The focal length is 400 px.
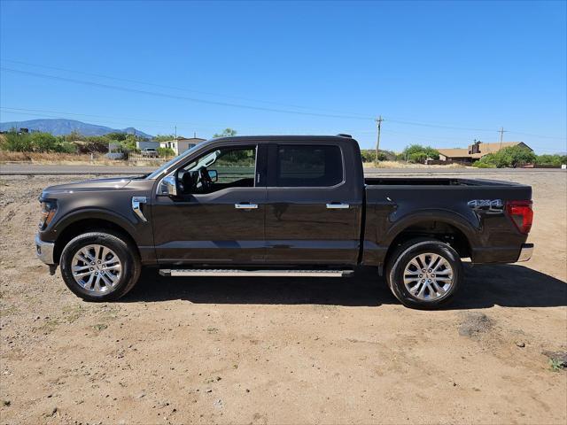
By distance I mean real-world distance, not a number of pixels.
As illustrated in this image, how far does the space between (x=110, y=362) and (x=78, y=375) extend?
0.87 ft

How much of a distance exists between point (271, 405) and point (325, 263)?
2109 millimetres

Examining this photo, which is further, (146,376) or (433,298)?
(433,298)

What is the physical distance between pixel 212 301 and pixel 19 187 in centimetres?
1215

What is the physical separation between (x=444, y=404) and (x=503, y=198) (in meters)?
2.66

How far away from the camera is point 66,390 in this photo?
3.01 meters

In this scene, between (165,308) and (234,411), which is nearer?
(234,411)

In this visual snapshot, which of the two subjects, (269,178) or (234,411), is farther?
(269,178)

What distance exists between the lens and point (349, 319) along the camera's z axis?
4391mm

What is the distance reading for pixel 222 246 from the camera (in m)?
4.66

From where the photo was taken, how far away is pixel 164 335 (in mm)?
3932

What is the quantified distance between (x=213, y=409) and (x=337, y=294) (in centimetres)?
265

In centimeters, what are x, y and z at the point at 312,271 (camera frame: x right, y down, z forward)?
(34, 69, 464)

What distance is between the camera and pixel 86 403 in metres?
2.86

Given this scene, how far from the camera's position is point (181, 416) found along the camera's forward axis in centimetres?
273

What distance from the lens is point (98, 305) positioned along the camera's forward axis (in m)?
4.64

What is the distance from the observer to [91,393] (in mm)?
2971

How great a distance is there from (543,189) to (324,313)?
19.2m

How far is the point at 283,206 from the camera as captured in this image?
459 cm

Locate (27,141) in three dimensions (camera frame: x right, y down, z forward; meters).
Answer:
(-38.47, -10.70, 59.47)

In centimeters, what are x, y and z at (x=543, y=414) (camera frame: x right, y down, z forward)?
(187, 145, 285)

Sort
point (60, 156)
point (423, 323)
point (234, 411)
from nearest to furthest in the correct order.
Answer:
point (234, 411) < point (423, 323) < point (60, 156)

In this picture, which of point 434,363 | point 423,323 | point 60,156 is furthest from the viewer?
point 60,156
